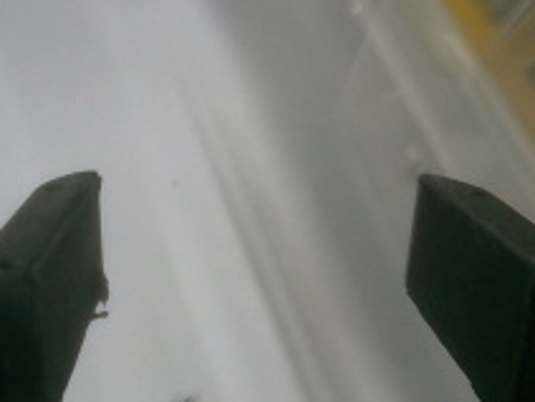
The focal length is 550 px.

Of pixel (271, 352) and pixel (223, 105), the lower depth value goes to pixel (271, 352).
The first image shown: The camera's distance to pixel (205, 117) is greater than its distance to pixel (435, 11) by 0.097 m.
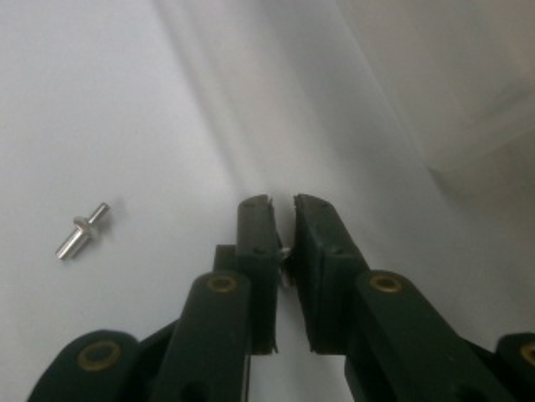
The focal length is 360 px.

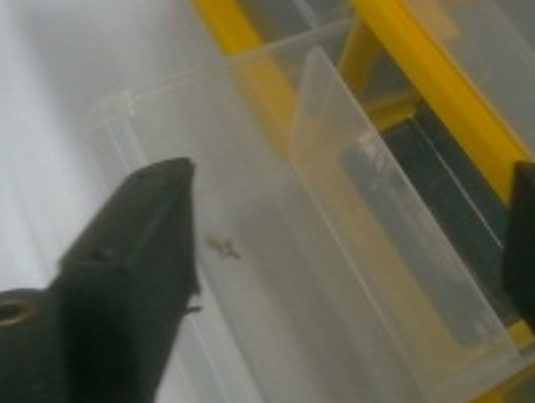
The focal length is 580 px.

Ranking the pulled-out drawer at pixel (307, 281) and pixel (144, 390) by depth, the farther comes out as the pulled-out drawer at pixel (307, 281).
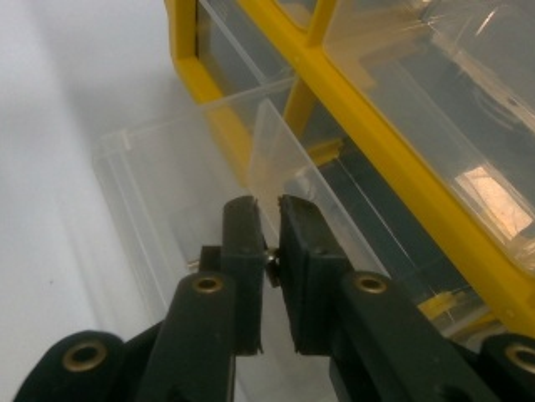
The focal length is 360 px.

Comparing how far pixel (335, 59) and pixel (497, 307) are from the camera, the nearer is pixel (497, 307).
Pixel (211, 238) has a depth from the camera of 0.232 m.
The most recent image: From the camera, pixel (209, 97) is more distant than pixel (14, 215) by 0.047 m.
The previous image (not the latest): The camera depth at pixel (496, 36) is 0.148 m.
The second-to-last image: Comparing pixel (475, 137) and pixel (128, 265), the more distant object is pixel (475, 137).
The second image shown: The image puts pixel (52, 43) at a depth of 0.124 m.
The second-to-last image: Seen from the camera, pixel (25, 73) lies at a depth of 0.290 m.
